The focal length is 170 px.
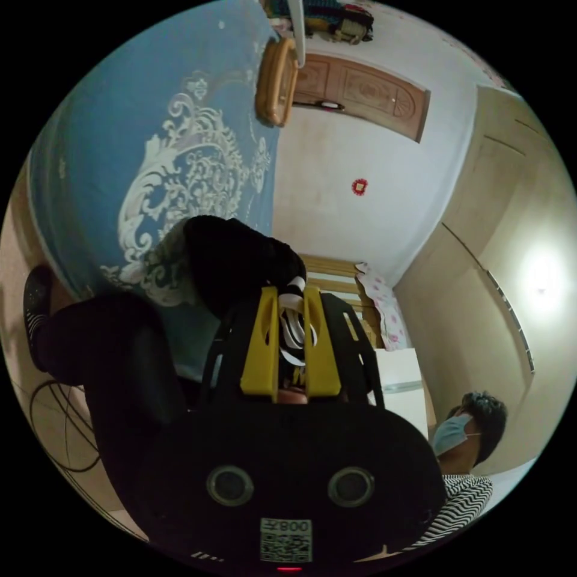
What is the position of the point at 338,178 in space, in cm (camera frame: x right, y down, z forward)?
(82.8, -204.9, 248.6)

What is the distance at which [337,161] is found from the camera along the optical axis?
2256 mm

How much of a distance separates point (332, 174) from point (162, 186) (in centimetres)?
310.8

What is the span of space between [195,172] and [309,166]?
294.2 centimetres

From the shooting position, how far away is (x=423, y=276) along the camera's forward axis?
3173mm

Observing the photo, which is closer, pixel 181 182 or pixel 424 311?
pixel 181 182

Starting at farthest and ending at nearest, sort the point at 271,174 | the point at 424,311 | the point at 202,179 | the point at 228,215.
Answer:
the point at 424,311 → the point at 271,174 → the point at 228,215 → the point at 202,179

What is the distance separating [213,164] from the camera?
1.004 feet

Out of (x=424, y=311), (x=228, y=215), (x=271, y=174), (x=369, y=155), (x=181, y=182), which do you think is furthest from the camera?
(x=424, y=311)

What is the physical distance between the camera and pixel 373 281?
349.8cm

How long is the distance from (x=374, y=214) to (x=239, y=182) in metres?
3.220

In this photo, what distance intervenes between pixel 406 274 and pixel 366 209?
2.076 meters

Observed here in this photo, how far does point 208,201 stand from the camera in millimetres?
344

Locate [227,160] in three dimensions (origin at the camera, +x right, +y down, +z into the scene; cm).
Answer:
(-18.2, -38.4, 36.8)

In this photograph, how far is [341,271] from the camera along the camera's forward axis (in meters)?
3.630

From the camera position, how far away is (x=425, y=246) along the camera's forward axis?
3.099 m

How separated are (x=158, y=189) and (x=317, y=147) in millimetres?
3040

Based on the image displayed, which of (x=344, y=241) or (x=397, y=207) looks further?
(x=344, y=241)

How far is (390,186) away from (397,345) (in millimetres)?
2916

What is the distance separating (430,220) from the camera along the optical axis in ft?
8.668

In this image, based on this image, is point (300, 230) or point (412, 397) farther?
point (300, 230)

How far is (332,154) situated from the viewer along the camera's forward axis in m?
2.163

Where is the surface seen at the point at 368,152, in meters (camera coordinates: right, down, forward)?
(1.269, -2.369, 2.018)
